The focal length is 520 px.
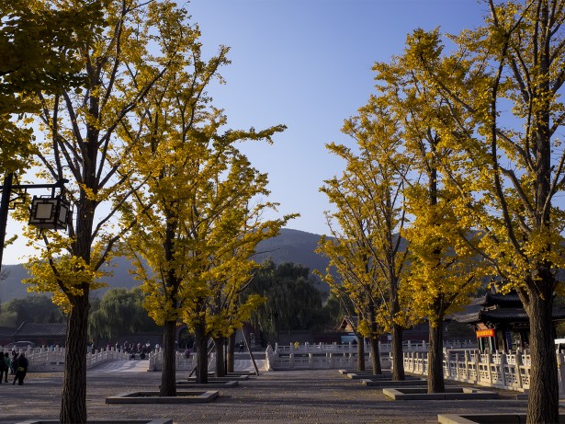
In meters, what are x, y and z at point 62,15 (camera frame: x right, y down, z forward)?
(-2.86, -2.57, 6.85)

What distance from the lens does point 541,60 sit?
386 inches

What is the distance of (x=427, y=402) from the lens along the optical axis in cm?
1458

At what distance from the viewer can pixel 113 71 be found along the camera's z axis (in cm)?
1145

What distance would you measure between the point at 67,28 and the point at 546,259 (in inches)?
323

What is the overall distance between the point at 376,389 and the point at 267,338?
1914 inches

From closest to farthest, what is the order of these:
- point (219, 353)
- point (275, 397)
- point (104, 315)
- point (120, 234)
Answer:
point (120, 234), point (275, 397), point (219, 353), point (104, 315)

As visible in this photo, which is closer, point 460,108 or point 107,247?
point 107,247

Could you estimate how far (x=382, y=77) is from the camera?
601 inches

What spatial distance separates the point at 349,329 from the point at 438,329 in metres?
45.9

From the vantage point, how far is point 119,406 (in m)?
14.8

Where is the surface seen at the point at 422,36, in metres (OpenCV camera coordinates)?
(2.68, -3.36, 9.79)

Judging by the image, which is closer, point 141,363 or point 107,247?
point 107,247

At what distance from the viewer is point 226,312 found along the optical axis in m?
19.8

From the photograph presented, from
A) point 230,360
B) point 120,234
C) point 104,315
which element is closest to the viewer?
point 120,234

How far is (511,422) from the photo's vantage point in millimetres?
9720

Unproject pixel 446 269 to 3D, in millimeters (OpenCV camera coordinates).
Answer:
(4838, 1685, 15074)

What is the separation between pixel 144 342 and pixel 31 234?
60026 mm

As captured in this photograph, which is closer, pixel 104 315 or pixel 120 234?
pixel 120 234

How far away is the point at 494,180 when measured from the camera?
364 inches

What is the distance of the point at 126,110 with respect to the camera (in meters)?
11.4

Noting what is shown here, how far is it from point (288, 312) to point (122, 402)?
4056cm

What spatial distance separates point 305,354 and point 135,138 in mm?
36547
